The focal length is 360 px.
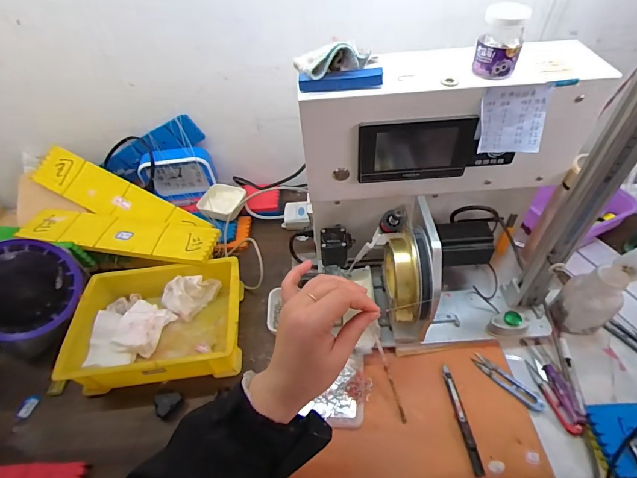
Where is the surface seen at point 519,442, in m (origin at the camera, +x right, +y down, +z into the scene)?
(0.256, 0.259, 0.450)

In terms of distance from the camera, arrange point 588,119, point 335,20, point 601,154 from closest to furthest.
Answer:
point 601,154 → point 588,119 → point 335,20

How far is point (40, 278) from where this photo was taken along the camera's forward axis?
21.66 inches

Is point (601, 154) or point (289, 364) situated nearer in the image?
point (289, 364)

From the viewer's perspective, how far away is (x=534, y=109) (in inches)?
15.84

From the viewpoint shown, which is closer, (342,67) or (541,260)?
(342,67)

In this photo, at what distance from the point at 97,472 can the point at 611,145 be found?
70.7 cm

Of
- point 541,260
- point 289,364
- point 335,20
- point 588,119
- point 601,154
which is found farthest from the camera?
point 335,20

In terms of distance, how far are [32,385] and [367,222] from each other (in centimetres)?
57.5

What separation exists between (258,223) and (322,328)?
1.524 ft

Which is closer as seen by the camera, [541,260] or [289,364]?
[289,364]

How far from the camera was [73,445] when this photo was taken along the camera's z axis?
492 mm

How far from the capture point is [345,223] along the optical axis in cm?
59.2

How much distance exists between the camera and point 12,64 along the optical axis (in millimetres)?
718

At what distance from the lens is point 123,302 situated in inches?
24.07

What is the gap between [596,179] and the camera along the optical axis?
15.03 inches

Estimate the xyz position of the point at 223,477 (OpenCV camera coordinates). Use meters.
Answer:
(-0.084, 0.209, 0.316)

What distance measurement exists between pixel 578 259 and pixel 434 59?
1.556 feet

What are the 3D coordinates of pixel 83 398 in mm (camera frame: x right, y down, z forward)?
(-340, 231, 526)

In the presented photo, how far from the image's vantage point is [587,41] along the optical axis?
0.63 meters

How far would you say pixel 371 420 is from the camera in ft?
1.59

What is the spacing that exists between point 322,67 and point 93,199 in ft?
1.77

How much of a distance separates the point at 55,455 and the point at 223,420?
331 millimetres
